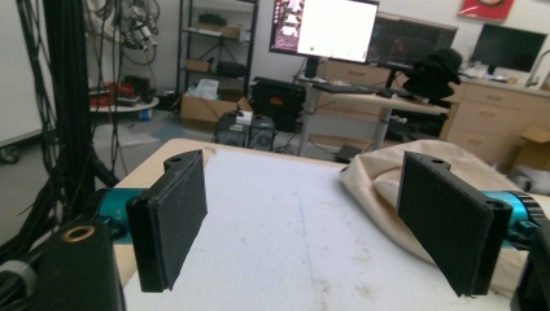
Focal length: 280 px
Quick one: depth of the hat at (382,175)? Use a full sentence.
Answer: The estimated depth of the hat at (382,175) from the camera is 37 cm.
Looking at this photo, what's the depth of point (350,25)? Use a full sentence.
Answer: Point (350,25) has a depth from the camera of 165 cm.
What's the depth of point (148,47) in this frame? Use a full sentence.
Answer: Point (148,47) lies at roughly 255 cm from the camera.
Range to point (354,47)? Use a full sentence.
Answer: Measured from the camera, point (354,47) is 171 cm away.
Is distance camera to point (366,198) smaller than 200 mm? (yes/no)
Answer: No.
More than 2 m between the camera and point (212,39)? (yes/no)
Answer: Yes.
